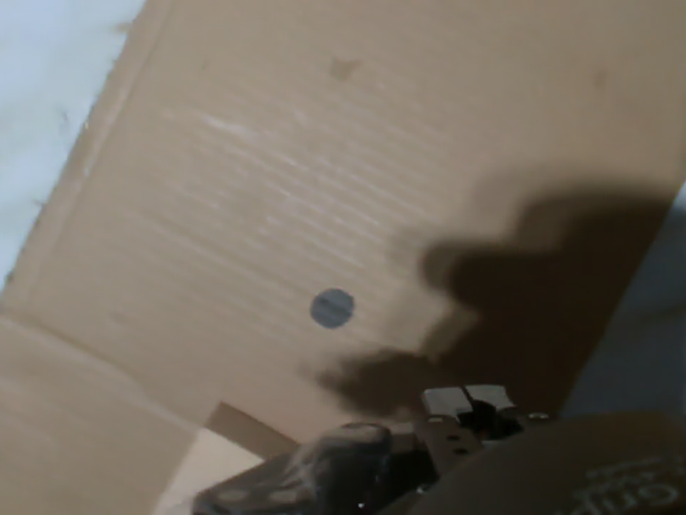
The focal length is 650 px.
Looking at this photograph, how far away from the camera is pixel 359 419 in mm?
346

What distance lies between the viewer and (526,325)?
1.125 feet

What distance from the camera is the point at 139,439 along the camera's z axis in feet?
1.132

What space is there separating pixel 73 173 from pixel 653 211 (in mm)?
303

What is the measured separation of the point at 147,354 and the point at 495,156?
0.689ft

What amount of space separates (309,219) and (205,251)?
0.057 m

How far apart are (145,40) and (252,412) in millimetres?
201

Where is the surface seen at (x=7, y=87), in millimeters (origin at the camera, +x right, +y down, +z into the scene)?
(-173, -88, 339)

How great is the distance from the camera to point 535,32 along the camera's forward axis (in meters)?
0.334

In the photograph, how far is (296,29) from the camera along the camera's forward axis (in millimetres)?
334

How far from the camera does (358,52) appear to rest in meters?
0.335

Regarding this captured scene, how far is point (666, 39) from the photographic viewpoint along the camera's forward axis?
0.334 meters

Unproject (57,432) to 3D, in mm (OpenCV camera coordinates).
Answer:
(-151, 93, 345)

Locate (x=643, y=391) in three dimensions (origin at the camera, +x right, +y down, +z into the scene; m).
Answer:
(0.162, 0.072, 0.347)

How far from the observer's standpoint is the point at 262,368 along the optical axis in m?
0.344

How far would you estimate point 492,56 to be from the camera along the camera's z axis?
335 millimetres

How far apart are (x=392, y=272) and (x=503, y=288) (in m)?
0.060

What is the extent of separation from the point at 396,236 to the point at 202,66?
13.3 centimetres
